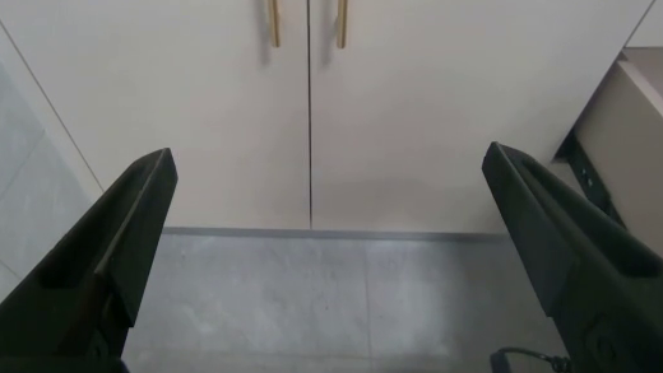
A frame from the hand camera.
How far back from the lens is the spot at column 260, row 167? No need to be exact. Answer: 70 cm
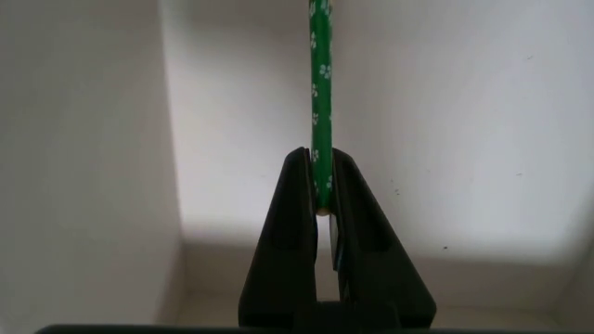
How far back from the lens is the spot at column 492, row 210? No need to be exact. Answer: 22 cm
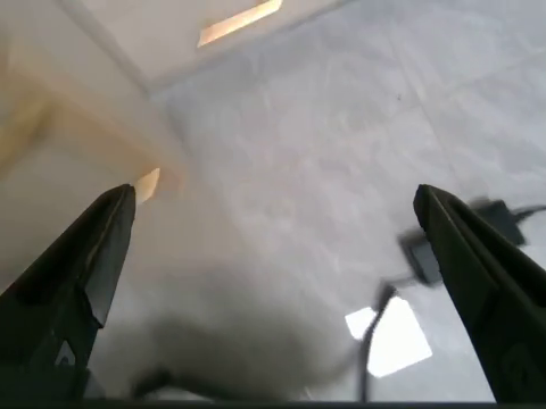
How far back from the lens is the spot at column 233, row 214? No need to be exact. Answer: 77 cm
